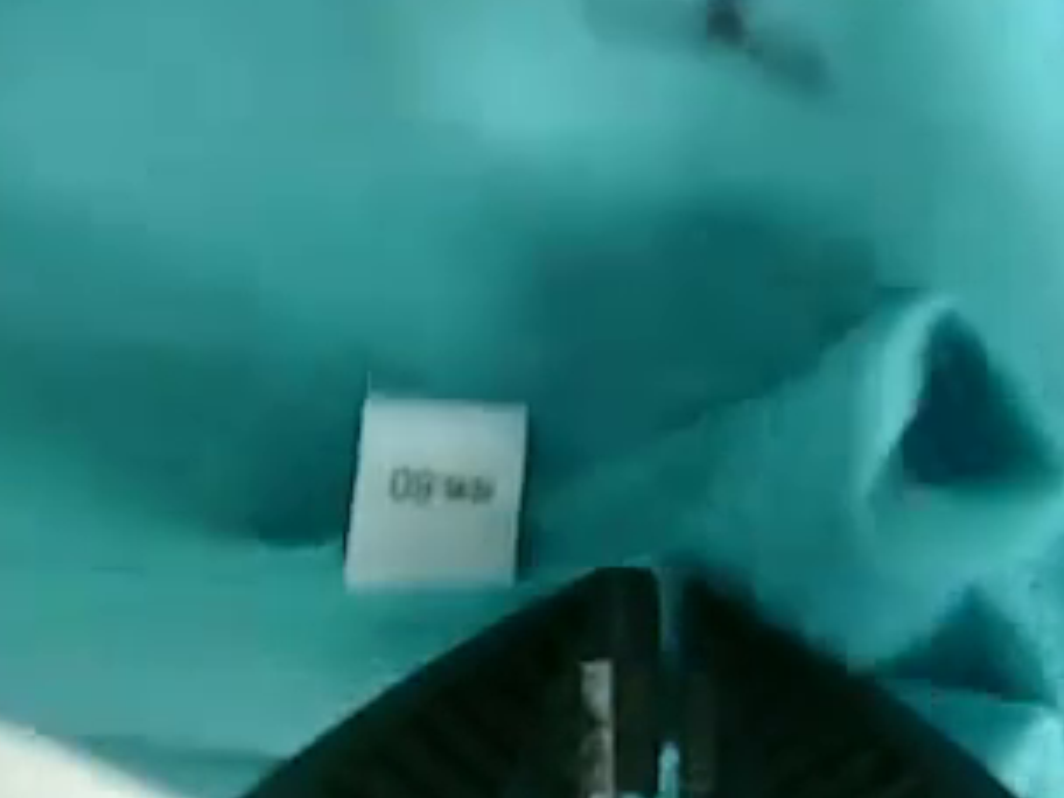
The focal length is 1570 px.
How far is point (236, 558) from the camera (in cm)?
14.6
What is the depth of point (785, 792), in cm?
10.3
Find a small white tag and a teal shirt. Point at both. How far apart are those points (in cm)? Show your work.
Small white tag: at (439, 495), depth ≈ 14.0 cm
Teal shirt: at (288, 85), depth ≈ 13.1 cm
Gap across the image ≈ 3.6 cm
Depth gap = 14.0 - 13.1 = 0.9 cm
Total distance = √(gap across the image² + depth gap²) = √(3.6² + 0.9²) = 3.7 cm
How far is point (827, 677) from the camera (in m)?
0.117
